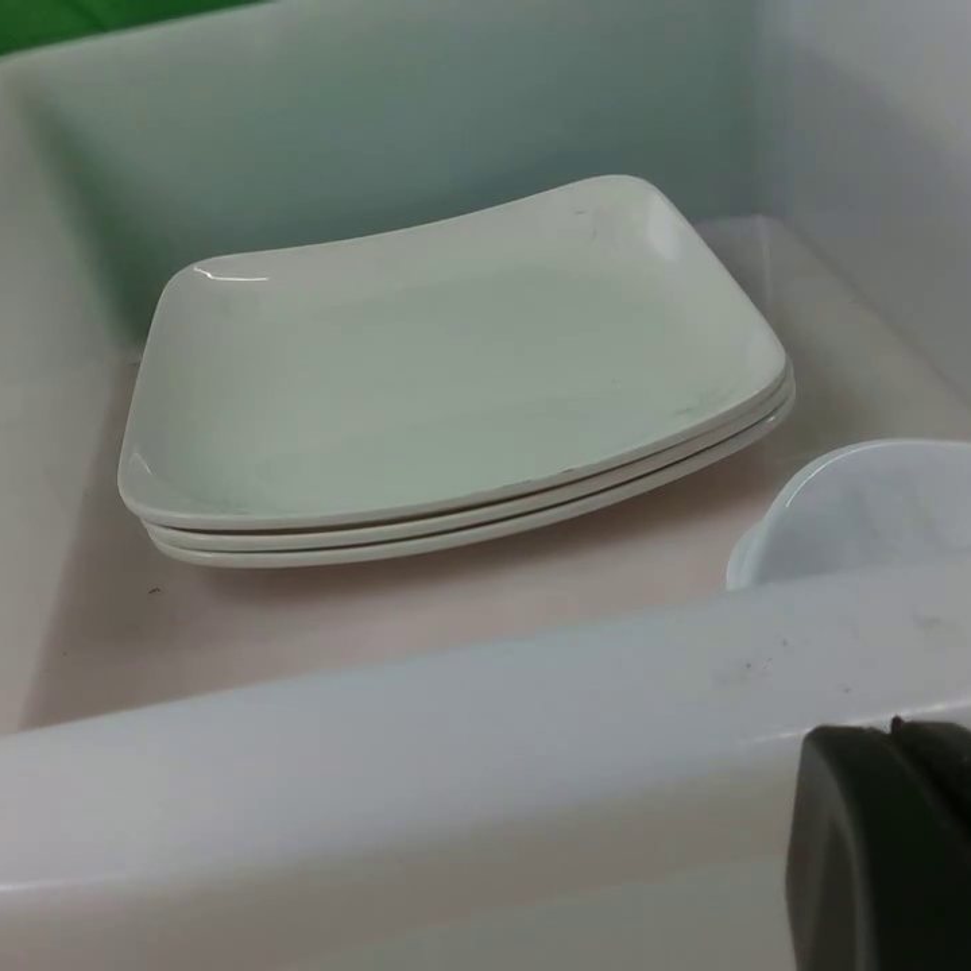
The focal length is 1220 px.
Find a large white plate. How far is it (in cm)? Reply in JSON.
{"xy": [430, 368], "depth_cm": 48.9}
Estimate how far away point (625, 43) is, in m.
0.557
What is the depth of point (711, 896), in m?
0.147
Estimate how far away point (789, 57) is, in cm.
54.5
